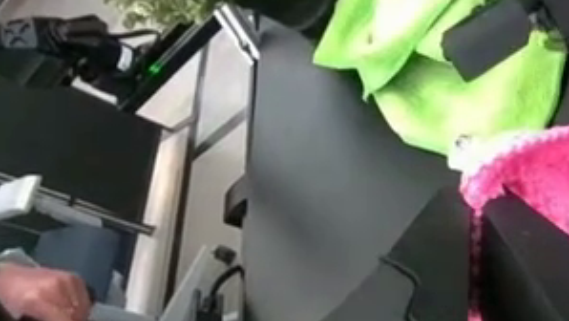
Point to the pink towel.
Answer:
[562, 169]

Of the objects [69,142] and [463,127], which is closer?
[463,127]

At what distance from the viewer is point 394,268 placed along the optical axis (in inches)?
2.82

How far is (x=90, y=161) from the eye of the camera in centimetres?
261.2

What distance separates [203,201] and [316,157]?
1.976 metres

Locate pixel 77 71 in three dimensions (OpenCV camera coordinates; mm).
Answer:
(-240, -108, 789)

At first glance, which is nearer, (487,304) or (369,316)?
(369,316)

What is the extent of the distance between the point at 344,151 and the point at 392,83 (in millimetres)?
67

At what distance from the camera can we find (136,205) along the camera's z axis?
2.616 metres

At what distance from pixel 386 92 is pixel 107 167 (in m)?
2.360

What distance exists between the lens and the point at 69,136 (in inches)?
103.19

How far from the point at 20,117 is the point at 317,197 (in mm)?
2305

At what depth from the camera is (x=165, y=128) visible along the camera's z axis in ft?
9.804

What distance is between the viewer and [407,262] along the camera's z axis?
0.073 metres

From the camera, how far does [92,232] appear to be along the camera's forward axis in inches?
71.45

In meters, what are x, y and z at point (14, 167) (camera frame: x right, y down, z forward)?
(-0.932, 0.014, 2.419)

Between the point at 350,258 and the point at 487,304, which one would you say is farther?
the point at 350,258

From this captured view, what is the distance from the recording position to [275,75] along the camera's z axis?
581 mm
